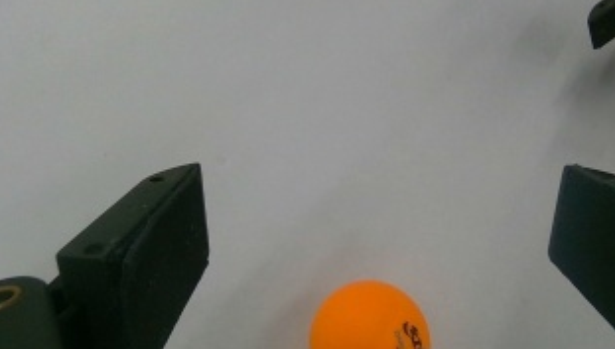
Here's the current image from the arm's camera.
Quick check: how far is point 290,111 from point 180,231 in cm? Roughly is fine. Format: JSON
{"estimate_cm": 14}

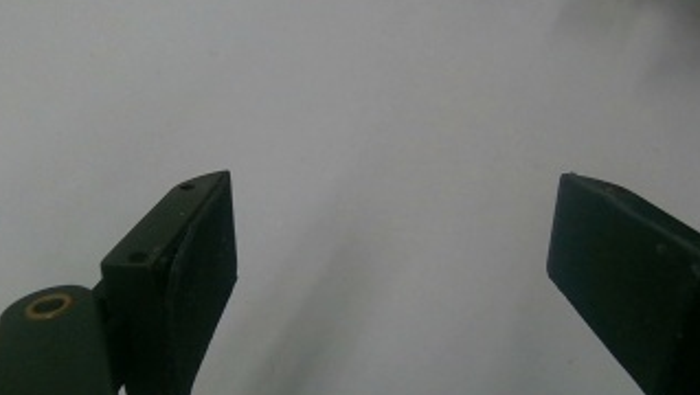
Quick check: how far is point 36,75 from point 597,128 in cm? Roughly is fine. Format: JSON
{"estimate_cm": 24}

